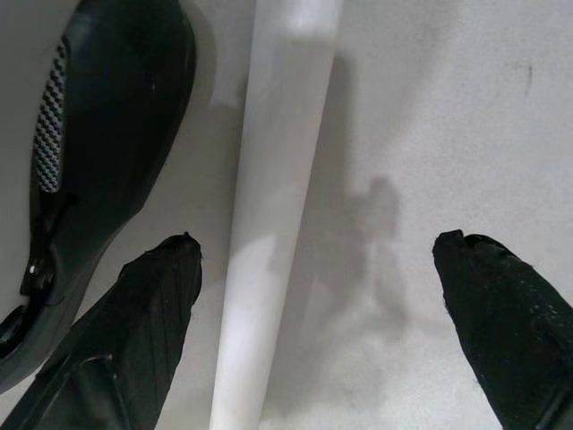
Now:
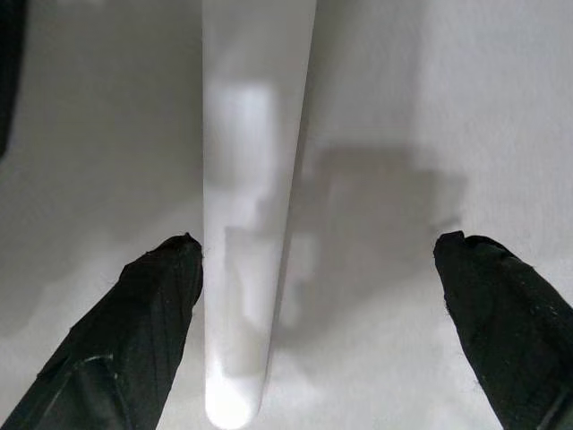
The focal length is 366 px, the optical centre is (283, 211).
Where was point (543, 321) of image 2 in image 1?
on the gripper
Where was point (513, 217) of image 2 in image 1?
hidden
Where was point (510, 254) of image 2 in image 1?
on the gripper
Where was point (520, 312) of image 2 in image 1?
on the gripper
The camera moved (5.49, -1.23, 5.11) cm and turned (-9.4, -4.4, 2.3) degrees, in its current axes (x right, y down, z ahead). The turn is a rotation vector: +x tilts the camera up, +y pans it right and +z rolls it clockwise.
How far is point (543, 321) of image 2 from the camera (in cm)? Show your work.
Match in image 1: it moves with the camera, so can't triangulate
Depth ≈ 6.5 cm
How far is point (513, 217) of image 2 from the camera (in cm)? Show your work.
Match in image 1: hidden, so can't triangulate
Depth ≈ 13.4 cm
